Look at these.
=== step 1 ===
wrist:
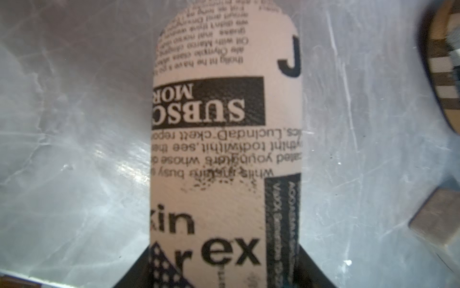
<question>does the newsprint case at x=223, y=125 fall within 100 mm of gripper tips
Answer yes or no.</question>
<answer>Yes.</answer>
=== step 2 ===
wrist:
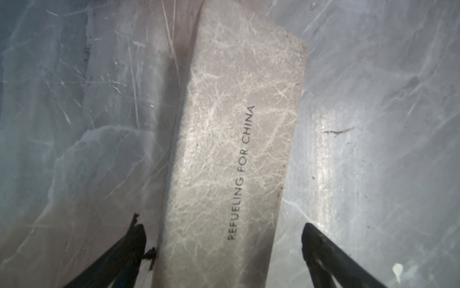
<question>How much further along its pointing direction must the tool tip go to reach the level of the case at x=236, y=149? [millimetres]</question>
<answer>The case at x=236, y=149 lies ahead of the gripper tips, along the gripper axis, by 12 mm.</answer>
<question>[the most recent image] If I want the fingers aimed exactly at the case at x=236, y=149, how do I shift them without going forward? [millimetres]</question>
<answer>In the wrist camera view, aligning the jaws with the case at x=236, y=149 takes a move of 6 mm to the right and 46 mm up.</answer>
